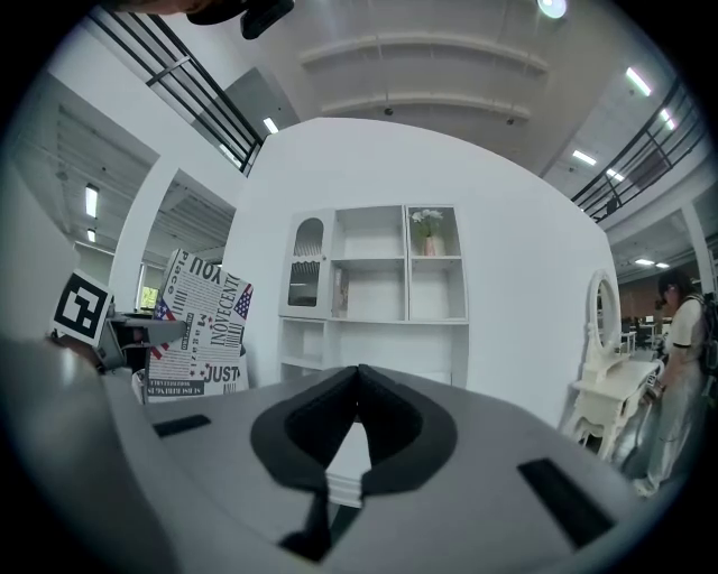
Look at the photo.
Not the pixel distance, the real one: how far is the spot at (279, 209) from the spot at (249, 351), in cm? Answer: 123 cm
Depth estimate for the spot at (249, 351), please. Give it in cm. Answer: 117 cm
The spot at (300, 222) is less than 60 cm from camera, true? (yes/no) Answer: no
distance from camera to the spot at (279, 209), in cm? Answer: 135 cm
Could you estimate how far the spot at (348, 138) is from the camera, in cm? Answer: 136 cm
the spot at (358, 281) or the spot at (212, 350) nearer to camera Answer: the spot at (212, 350)
